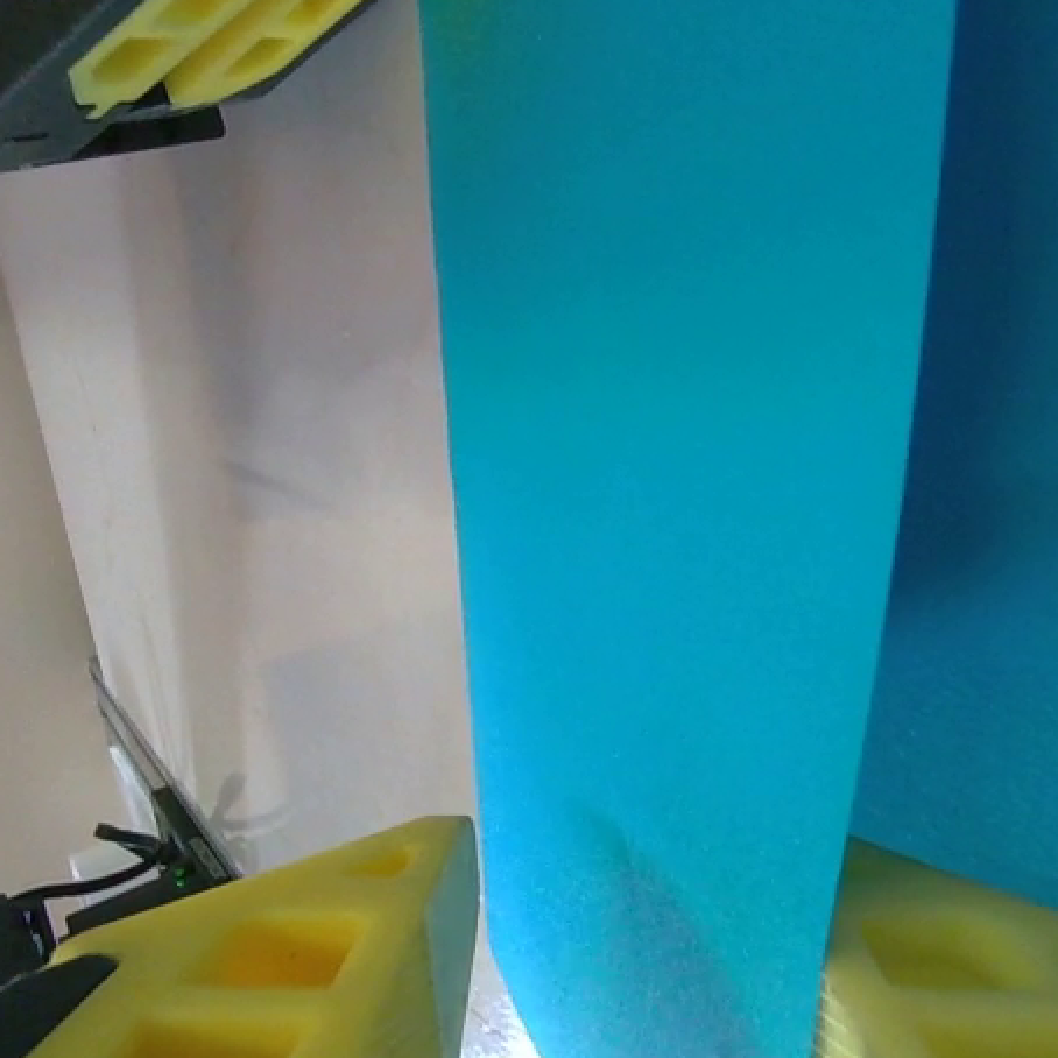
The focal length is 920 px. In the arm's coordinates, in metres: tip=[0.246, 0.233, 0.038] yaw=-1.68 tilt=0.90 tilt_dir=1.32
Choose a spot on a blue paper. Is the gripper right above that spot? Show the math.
Blue paper: pixel (986, 772)
Spot straight below the gripper: (794, 762)
Error right in the picture ≈ 0.024 m
Error up in the picture ≈ 0.012 m
Picture right, in the arm's axes = (cos(yaw), sin(yaw)) = (cos(-1.68), sin(-1.68)) = (-0.109, -0.994)
Picture up, in the arm's axes = (-sin(yaw), cos(yaw)) = (0.994, -0.109)
Move = error right * picture right + error up * picture up = 0.024 * (-0.109, -0.994) + 0.012 * (0.994, -0.109) = (0.009, -0.025) m
Target = tip + move = (0.246, 0.233) + (0.009, -0.025) = (0.255, 0.208) m
Length of the move = sqrt(0.009^2 + (-0.025)^2) = 0.027 m
Lined up (within 0.02 m)? 0.027 >= 0.02, so no
